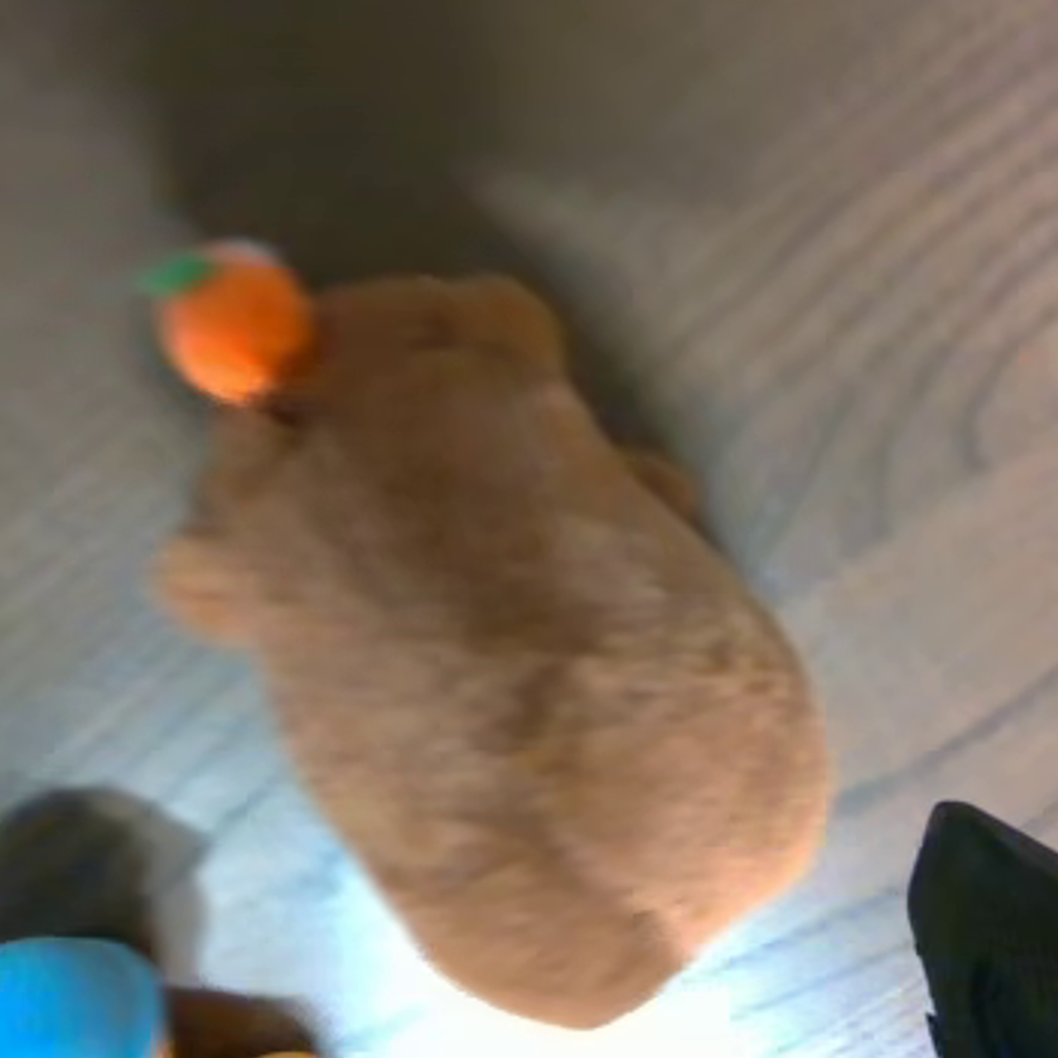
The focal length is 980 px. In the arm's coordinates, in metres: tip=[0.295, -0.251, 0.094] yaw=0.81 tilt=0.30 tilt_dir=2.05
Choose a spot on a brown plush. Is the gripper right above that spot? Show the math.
Brown plush: pixel (550, 721)
Going straight down, the gripper lands at: (410, 773)
Offset right in the image ≈ 0.016 m
Offset up in the image ≈ 0.007 m
Image right, in the arm's axes = (cos(yaw), sin(yaw)) = (cos(0.81), sin(0.81)) = (0.689, 0.724)
Image up, in the arm's axes = (-sin(yaw), cos(yaw)) = (-0.724, 0.689)
Move = offset right × image right + offset up × image up = 0.016 × (0.689, 0.724) + 0.007 × (-0.724, 0.689) = (0.006, 0.016) m
Target = tip + move = (0.295, -0.251) + (0.006, 0.016) = (0.301, -0.235) m
Distance to move = √(0.006² + 0.016²) = 0.017 m
Lined up (within 0.02 m)? 0.017 < 0.02, so yes
